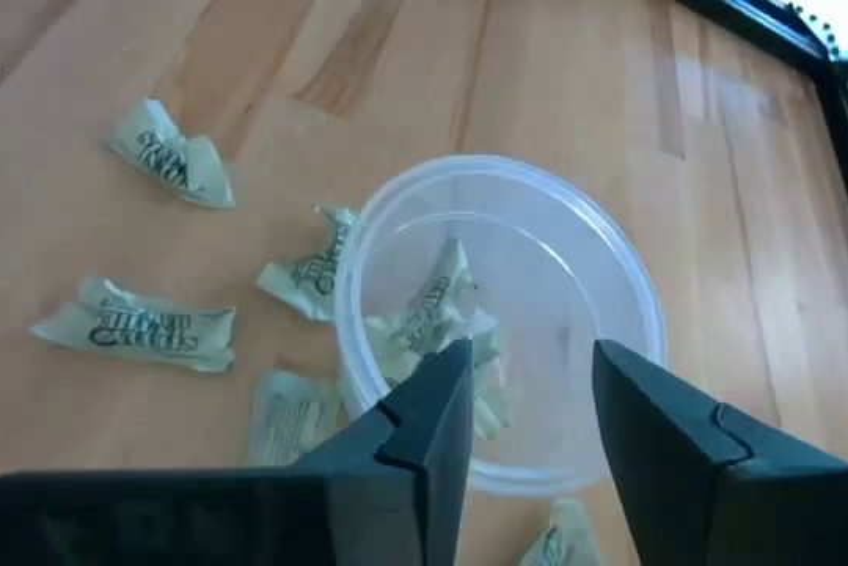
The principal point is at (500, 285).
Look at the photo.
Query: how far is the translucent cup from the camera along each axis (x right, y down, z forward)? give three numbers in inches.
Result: (1.0, -0.1, 7.9)
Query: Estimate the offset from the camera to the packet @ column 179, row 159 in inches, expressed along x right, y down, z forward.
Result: (-5.1, -2.0, 8.2)
